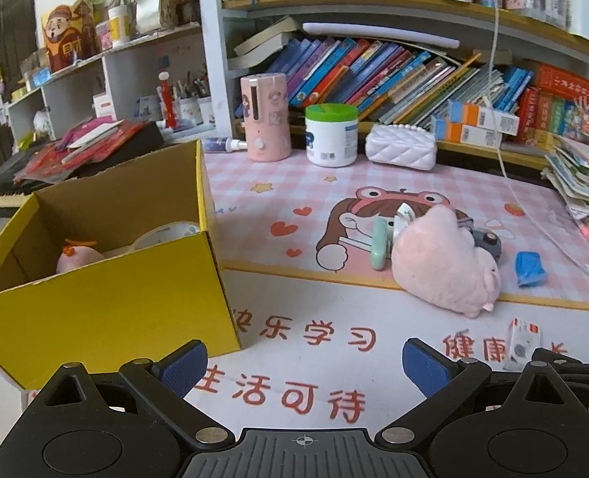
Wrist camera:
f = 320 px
Prompt: Tell me how far into the scene the white quilted case at pixel <401, 147> sits, measured from the camera. Use cm.
Response: Roughly 49.6 centimetres

Prompt: does the green-lidded white tub at pixel <331, 136> exceed 27 centimetres in distance from the camera
Response: Yes

Prompt: Say how much deeper the point at <570, 203> sits than the blue packet at pixel <530, 268>. Use cm.
Response: Roughly 8.5 centimetres

